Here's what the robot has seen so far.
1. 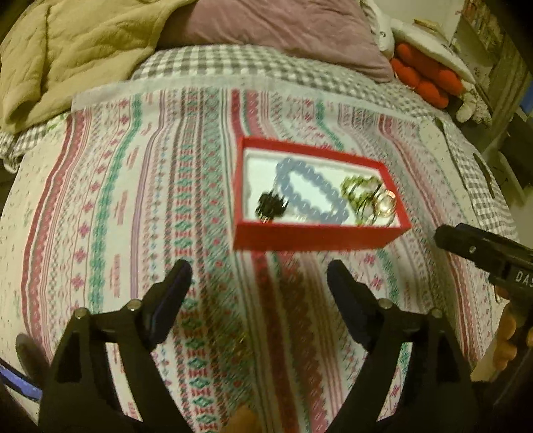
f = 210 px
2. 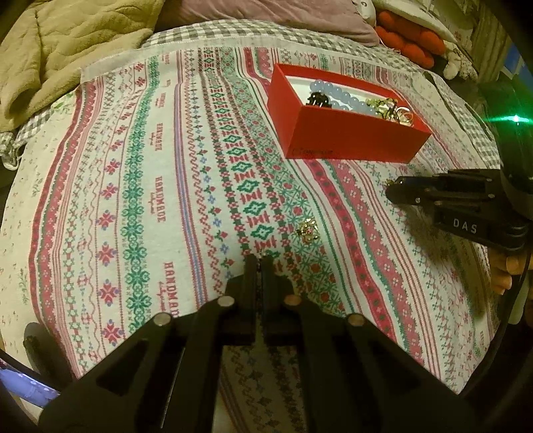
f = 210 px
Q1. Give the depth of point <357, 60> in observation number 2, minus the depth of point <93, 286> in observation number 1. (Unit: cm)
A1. 18.2

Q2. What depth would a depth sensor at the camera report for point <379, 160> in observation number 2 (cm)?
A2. 19.9

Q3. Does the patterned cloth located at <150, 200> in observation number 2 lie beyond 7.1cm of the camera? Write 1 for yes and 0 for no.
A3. 1

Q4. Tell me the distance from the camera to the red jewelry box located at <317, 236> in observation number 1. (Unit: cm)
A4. 16.4

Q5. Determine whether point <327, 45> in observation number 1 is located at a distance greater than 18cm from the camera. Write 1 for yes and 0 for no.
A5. 1

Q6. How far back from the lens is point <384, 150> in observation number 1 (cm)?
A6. 31.1

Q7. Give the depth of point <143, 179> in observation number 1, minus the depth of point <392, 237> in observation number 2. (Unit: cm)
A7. 4.6

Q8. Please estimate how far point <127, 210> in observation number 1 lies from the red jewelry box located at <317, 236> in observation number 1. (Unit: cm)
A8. 18.2

